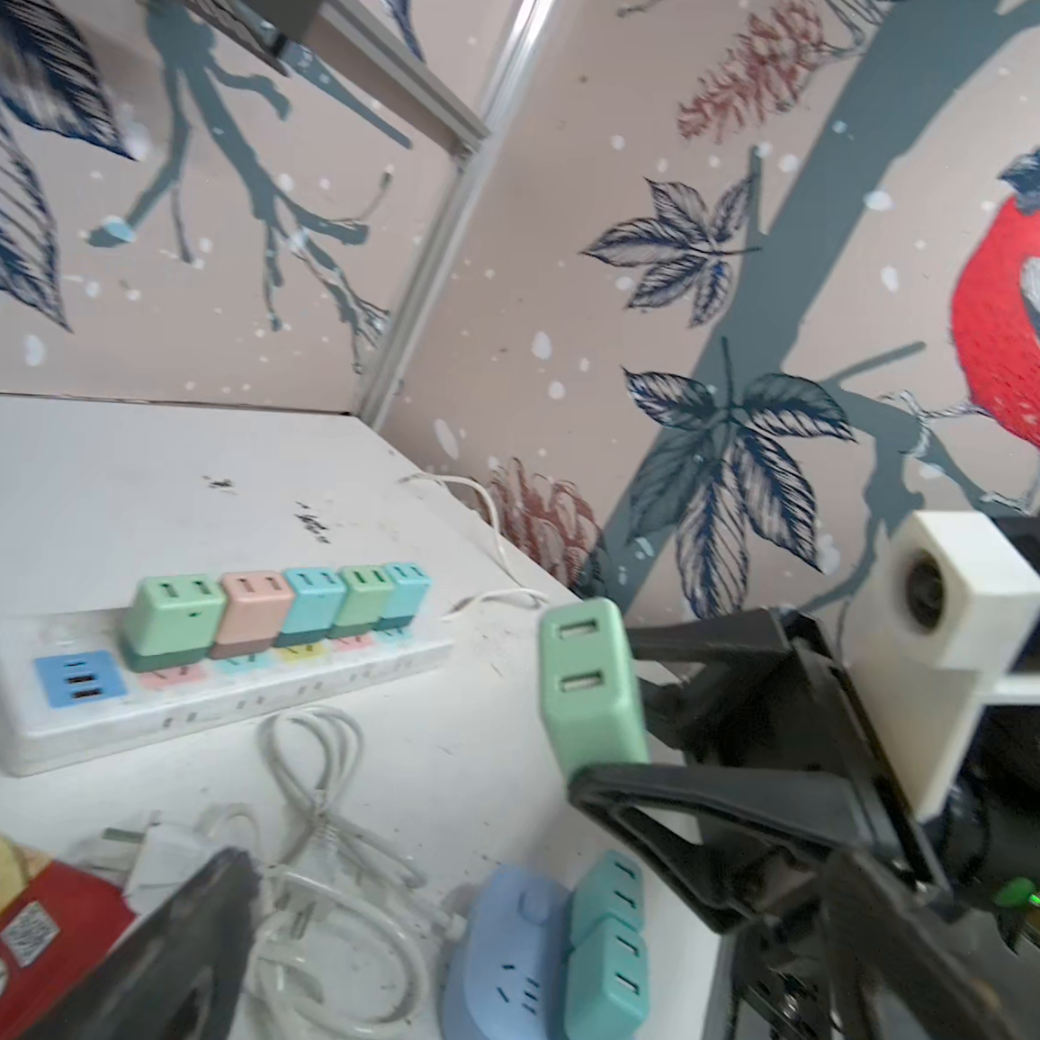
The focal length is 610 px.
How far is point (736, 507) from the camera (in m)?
0.76
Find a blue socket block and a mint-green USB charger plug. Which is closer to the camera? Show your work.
Blue socket block: pixel (318, 590), depth ≈ 40.2 cm
Mint-green USB charger plug: pixel (588, 694), depth ≈ 16.6 cm
Depths: 16.6 < 40.2
Closer: mint-green USB charger plug
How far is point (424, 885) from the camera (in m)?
0.35
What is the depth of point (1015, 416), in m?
0.62
